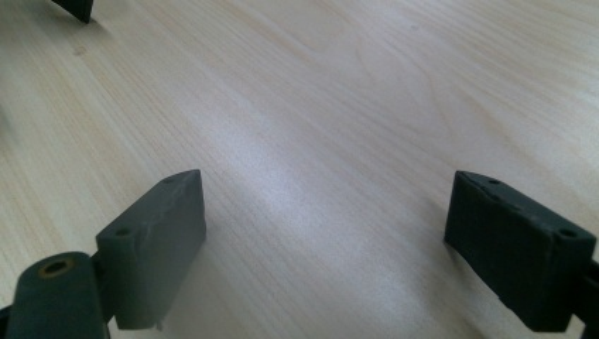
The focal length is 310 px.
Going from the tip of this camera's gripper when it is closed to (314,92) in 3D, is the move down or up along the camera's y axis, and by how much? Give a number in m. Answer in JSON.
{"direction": "up", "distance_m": 0.040}

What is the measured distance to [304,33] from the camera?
15.1cm

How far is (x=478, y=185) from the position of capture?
7.7cm

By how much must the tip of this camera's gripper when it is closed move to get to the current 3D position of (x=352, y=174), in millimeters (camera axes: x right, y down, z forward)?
(11, -5, 1)

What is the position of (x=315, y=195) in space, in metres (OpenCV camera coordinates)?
(0.006, 0.009, 0.109)

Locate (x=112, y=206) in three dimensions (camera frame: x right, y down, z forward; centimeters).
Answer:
(-6.5, 1.3, 10.6)

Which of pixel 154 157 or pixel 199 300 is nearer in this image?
pixel 199 300

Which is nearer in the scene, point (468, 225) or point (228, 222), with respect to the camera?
point (468, 225)

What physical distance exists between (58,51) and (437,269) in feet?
0.61

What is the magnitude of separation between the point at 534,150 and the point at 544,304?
0.260 feet

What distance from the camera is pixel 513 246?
6.7 centimetres

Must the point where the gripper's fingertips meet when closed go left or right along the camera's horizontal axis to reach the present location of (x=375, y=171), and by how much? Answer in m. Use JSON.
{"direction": "right", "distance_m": 0.019}

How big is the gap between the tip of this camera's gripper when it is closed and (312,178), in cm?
0.5

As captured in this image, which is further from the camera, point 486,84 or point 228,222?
point 486,84

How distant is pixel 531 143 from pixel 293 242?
4.01 inches

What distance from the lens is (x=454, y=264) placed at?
3.84 inches

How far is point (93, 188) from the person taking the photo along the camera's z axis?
0.360ft

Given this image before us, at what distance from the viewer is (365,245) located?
0.330 feet

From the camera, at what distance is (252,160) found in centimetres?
11.6

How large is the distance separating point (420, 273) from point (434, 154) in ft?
0.15

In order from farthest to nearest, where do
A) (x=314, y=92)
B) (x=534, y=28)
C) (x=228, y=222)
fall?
(x=534, y=28)
(x=314, y=92)
(x=228, y=222)

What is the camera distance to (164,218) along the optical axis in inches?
2.61

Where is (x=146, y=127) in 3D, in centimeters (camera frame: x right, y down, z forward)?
(-6.1, -1.7, 12.3)

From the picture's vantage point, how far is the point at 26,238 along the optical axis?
101mm

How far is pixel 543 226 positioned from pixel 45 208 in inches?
5.67

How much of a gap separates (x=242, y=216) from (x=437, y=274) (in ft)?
0.22

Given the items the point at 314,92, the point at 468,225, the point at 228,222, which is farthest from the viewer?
the point at 314,92
